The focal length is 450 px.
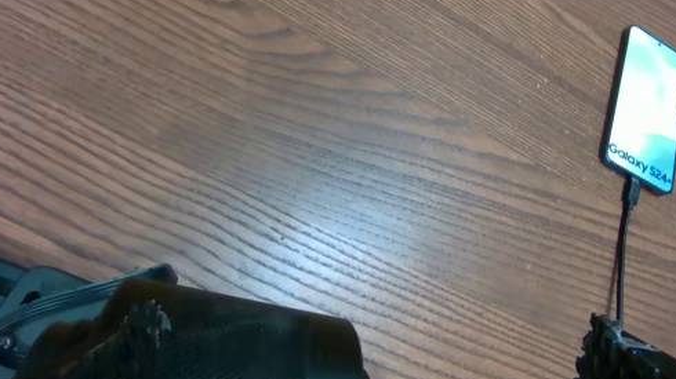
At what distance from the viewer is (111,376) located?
0.273ft

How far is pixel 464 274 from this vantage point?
0.30 m

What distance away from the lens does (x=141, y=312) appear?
10.7 cm

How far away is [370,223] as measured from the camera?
296 mm

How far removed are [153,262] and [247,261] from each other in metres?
0.05

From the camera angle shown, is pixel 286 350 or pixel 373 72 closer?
pixel 286 350

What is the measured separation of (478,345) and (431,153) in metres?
0.14

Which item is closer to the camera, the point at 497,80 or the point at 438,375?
the point at 438,375

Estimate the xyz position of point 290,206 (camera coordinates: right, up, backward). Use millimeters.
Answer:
(-29, -10, -286)

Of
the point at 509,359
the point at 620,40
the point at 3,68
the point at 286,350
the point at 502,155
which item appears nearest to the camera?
the point at 286,350

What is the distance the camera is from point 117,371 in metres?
0.09

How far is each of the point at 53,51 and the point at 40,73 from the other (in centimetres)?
1.5

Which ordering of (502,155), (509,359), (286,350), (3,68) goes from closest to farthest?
(286,350), (3,68), (509,359), (502,155)

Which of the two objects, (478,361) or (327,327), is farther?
(478,361)

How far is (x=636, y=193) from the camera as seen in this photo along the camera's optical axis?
1.170 ft

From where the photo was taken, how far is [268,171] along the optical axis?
0.944 ft

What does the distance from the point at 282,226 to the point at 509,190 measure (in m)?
0.17

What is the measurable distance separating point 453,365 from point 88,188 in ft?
0.80

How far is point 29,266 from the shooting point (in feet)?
0.80

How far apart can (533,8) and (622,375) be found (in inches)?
15.09

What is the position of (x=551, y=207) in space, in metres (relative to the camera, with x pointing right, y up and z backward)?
(0.167, -0.014, -0.337)

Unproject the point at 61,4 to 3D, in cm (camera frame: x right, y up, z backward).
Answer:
(-16.5, 11.1, -28.1)

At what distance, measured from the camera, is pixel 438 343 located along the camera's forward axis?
0.29 meters
